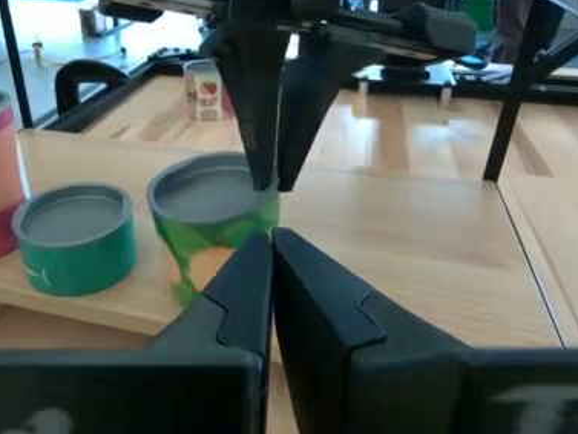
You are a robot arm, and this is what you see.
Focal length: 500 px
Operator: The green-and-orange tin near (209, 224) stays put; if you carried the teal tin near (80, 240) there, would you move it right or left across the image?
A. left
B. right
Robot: B
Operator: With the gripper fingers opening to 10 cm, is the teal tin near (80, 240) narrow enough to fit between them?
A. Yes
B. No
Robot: A
